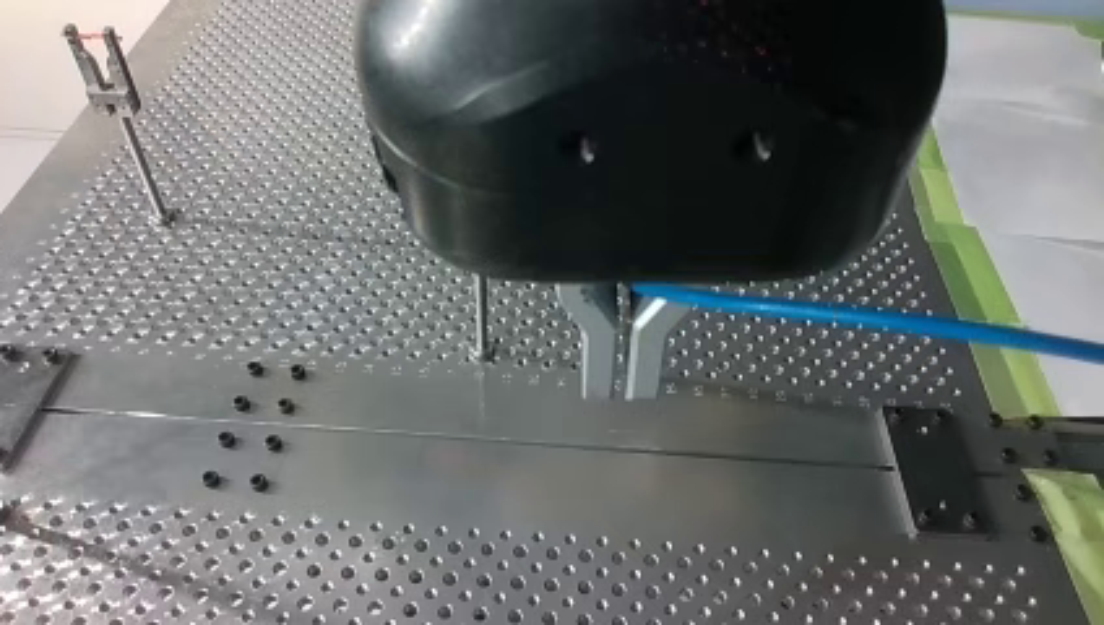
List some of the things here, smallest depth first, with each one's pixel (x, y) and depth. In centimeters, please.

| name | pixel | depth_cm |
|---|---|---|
| metal clamp stand | [121, 97] | 57.3 |
| metal post | [483, 342] | 58.0 |
| green tape | [1016, 384] | 59.2 |
| metal post | [162, 214] | 66.1 |

